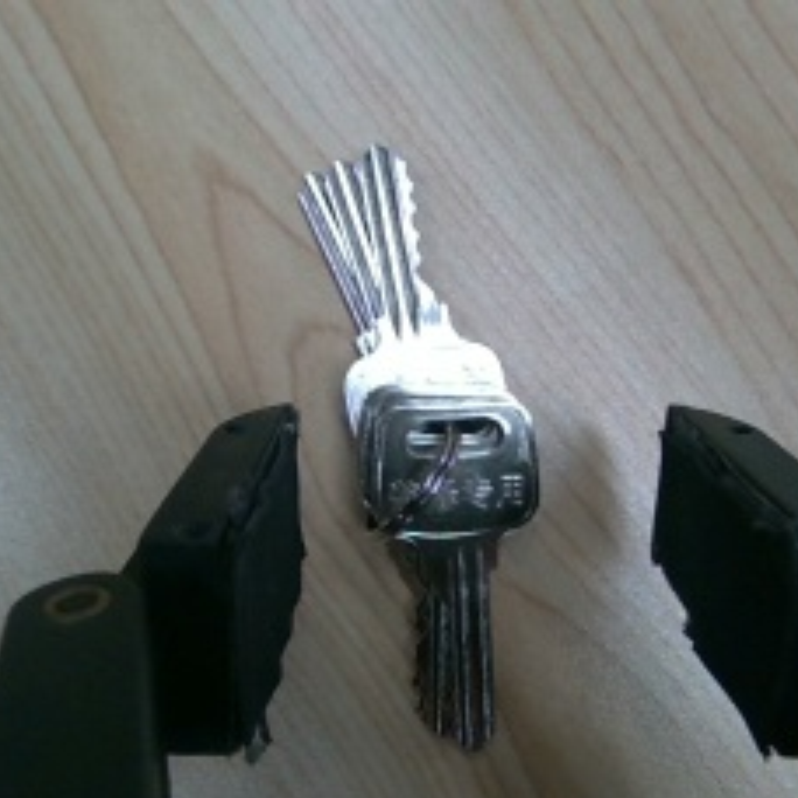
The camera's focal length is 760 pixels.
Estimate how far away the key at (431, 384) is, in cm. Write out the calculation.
Physical span ≈ 8.4 cm
Endpoints: (382, 150), (493, 677)
Span in the image = sqrt((493 - 382)^2 + (677 - 150)^2) = 539 px
Depth = focal length * physical span / span in the image = 760 * 8.4 / 539 = 11.8 cm
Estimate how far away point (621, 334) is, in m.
0.123
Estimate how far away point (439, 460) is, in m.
0.109
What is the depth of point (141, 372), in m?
0.119
